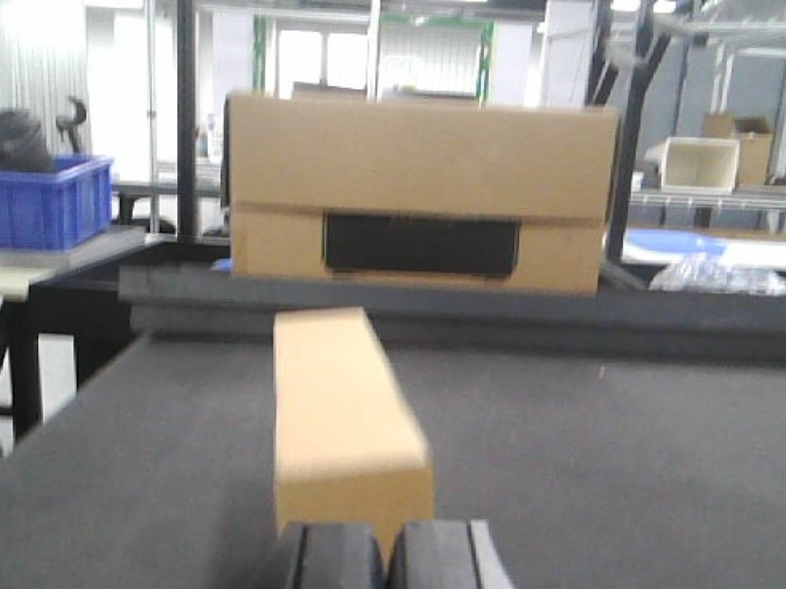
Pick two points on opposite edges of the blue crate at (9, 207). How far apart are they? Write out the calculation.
True size ≈ 15.2 cm
Endpoints: (9, 171), (11, 248)
Size in the image = √((11 - 9)² + (248 - 171)²) = 77 px
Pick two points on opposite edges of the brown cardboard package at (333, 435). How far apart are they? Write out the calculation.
True size ≈ 5.9 cm
Endpoints: (274, 436), (421, 434)
Size in the image = √((421 - 274)² + (436 - 434)²) = 147 px
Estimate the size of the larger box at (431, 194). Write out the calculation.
True size ≈ 46.8 cm
Endpoints: (230, 186), (607, 202)
Size in the image = √((607 - 230)² + (202 - 186)²) = 377 px
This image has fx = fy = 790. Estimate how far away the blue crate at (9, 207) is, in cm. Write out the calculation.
Distance from the camera = focal length × true size / size in the image = 790 × 15.2 / 77 = 155.9 cm
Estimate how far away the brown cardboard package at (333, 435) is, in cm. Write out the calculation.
Distance from the camera = focal length × true size / size in the image = 790 × 5.9 / 147 = 31.7 cm
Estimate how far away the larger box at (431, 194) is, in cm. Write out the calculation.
Distance from the camera = focal length × true size / size in the image = 790 × 46.8 / 377 = 98.1 cm
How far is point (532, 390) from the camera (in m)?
0.855
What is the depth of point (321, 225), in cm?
98.2
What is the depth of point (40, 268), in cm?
156.2
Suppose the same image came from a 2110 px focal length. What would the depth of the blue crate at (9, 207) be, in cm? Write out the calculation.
Distance from the camera = focal length × true size / size in the image = 2110 × 15.2 / 77 = 416.5 cm
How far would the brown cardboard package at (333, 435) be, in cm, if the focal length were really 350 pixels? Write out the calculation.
Distance from the camera = focal length × true size / size in the image = 350 × 5.9 / 147 = 14.0 cm
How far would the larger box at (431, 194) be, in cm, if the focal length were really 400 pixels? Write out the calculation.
Distance from the camera = focal length × true size / size in the image = 400 × 46.8 / 377 = 49.7 cm
